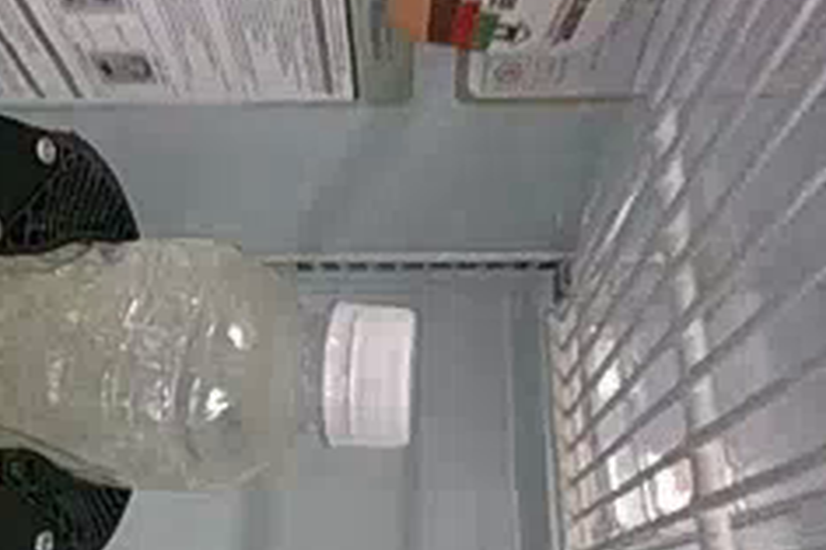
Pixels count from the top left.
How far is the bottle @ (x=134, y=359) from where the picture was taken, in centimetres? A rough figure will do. 14 centimetres or so.
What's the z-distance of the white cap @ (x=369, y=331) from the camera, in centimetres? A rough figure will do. About 16 centimetres from the camera.
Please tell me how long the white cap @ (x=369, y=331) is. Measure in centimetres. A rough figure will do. That's around 3 centimetres.
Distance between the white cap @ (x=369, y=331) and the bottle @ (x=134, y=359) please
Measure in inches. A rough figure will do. Close to 2 inches.
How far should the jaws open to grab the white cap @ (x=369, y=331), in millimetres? My estimate is 18 millimetres.
